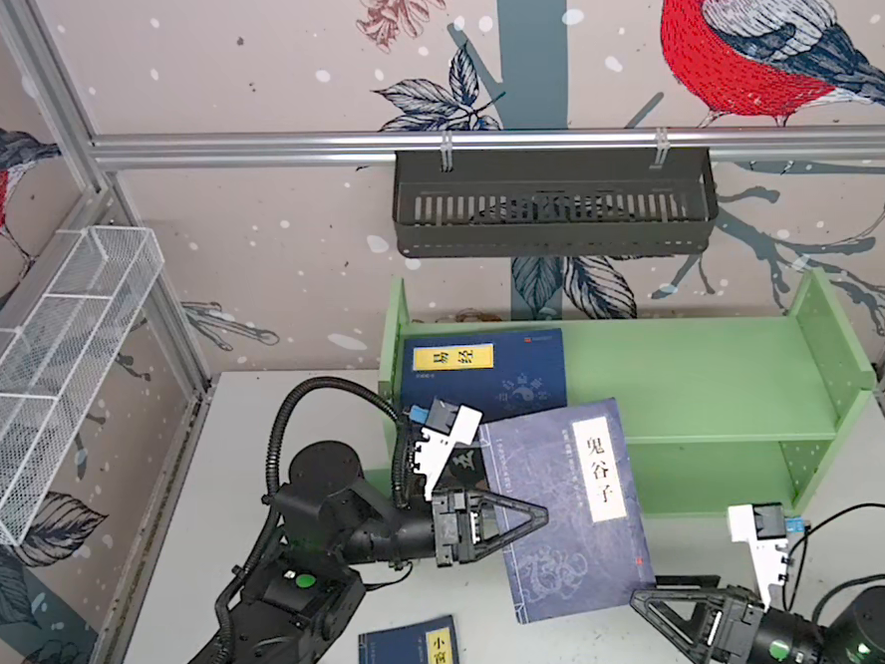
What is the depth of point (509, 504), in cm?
65.3
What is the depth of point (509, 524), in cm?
65.3
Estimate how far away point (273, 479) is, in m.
0.559
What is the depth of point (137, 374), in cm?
109.9
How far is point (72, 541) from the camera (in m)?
0.937
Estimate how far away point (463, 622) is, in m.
0.932
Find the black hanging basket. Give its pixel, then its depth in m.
(658, 199), 0.949 m
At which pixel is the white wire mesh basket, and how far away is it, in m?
(16, 434), 0.749 m
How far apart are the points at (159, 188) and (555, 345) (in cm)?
61.6
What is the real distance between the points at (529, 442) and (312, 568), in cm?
21.6
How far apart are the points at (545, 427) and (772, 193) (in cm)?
60.9
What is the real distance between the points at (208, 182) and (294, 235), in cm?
13.3
